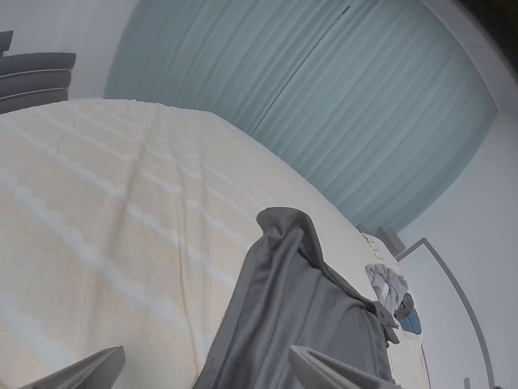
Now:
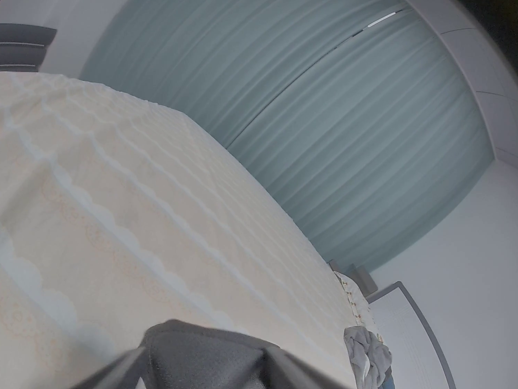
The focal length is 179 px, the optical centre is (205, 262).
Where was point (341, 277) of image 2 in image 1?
[368, 237]
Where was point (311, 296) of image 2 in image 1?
[332, 234]
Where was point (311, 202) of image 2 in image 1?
[332, 172]
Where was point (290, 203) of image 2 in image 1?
[314, 175]
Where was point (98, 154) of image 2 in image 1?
[208, 153]
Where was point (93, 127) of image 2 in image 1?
[193, 138]
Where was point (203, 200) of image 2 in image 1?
[257, 174]
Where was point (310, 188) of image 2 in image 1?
[330, 159]
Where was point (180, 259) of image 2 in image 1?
[259, 197]
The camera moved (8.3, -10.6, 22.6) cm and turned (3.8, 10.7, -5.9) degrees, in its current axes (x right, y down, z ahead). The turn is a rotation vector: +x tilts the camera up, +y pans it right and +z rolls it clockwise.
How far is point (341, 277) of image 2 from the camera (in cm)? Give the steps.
In image 1: (368, 237)
Lens distortion: too large to triangulate
Depth by eye ≈ 113.2 cm
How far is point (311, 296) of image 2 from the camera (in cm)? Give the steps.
In image 1: (332, 234)
Lens distortion: too large to triangulate
Depth by eye ≈ 40.3 cm
